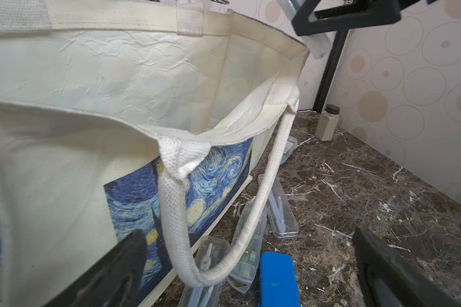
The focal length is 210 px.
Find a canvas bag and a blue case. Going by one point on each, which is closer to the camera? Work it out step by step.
Canvas bag: at (96, 84), depth ~ 23.2 cm
Blue case: at (279, 289), depth ~ 27.6 cm
Compare the depths: 23.2 < 27.6
Closer: canvas bag
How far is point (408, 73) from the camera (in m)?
0.640
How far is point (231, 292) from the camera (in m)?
0.279
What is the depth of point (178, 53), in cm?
28.8
